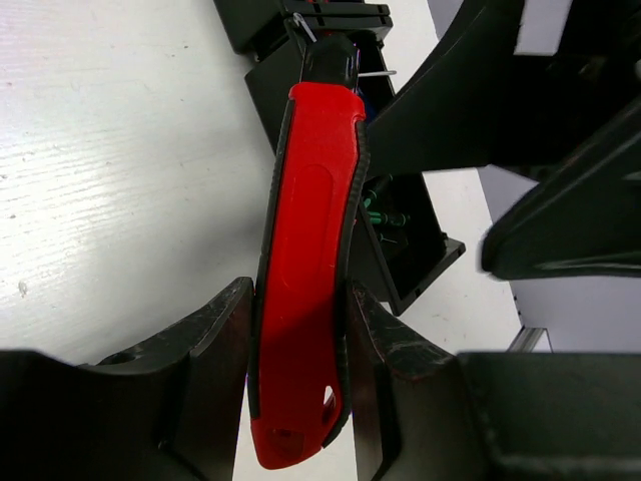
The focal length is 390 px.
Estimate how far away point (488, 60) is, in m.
0.163
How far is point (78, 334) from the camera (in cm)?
23.5
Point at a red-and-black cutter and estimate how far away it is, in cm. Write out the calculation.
Pixel: (296, 366)
Edges: (263, 248), (347, 254)
Size in the image = √((347 − 263)² + (254 − 248)²) = 84 px
Actual size ≈ 3.0 cm
Depth = focal length × actual size / size in the image = 390 × 3.0 / 84 = 13.9 cm
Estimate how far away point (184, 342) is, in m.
0.086
